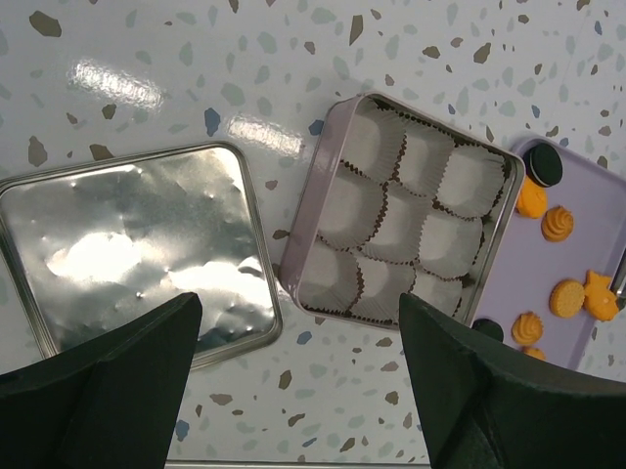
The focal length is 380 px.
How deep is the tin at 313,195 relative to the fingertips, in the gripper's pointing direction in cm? roughly 15.4 centimeters
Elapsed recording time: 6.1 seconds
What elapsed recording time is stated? The stated elapsed recording time is 6.1 seconds.
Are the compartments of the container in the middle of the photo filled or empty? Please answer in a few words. They are empty.
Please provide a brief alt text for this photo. Divided box between two trays on a speckled surface
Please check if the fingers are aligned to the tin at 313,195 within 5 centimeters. no
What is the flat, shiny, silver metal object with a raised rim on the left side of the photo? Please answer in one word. Tray
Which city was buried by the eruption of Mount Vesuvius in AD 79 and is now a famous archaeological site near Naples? The city was Pompeii.
